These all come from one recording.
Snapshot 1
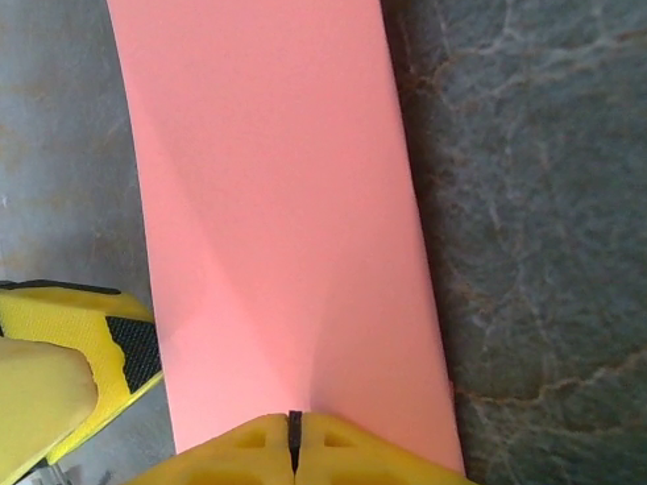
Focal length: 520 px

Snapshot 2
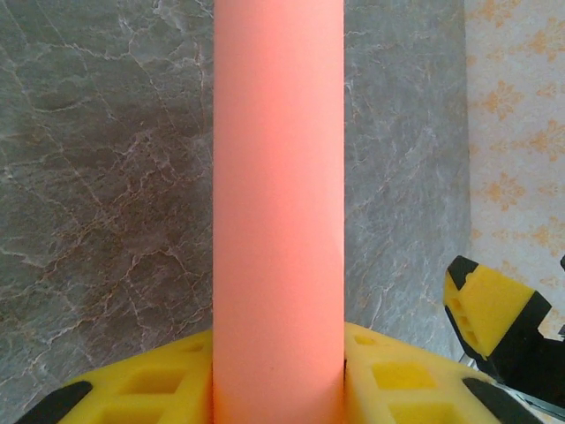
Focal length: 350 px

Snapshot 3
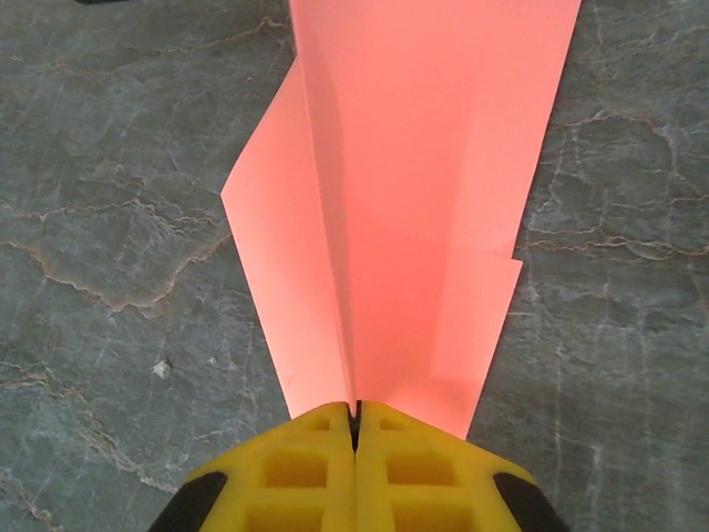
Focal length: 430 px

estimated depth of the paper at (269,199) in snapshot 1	9.4 centimeters
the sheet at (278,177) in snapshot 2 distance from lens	5.9 centimeters
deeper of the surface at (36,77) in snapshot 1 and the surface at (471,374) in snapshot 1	the surface at (36,77) in snapshot 1
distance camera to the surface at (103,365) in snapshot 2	12.6 centimeters
